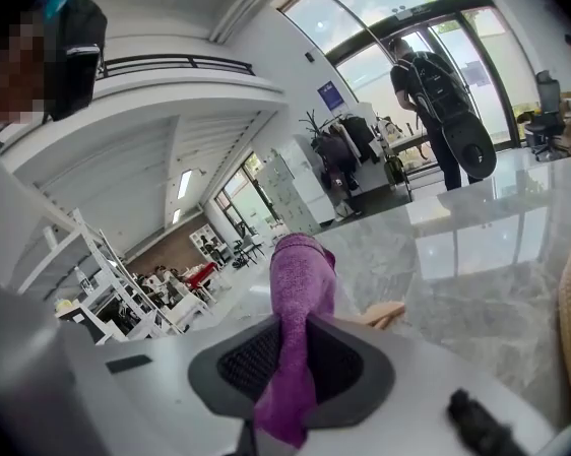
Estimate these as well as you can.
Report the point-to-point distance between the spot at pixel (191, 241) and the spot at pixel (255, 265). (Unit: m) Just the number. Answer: 3.01
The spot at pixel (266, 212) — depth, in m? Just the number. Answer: 4.90
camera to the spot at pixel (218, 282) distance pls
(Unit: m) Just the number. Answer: 4.02
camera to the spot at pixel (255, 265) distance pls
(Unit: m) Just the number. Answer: 3.99
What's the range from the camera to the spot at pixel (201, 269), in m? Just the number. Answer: 3.25
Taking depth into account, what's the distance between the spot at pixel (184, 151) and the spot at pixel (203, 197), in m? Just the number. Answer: 3.24
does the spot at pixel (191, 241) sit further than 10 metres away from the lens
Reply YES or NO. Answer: NO.
